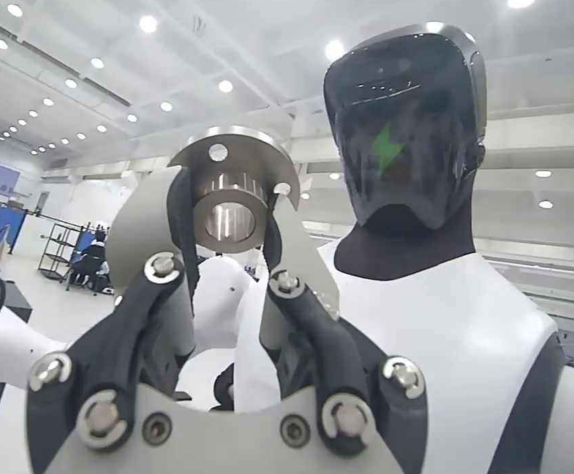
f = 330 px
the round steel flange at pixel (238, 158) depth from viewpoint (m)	0.127
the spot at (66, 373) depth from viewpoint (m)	0.067
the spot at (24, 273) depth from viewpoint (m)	4.411
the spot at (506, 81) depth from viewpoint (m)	5.180
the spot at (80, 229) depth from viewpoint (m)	5.569
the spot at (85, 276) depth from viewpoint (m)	5.117
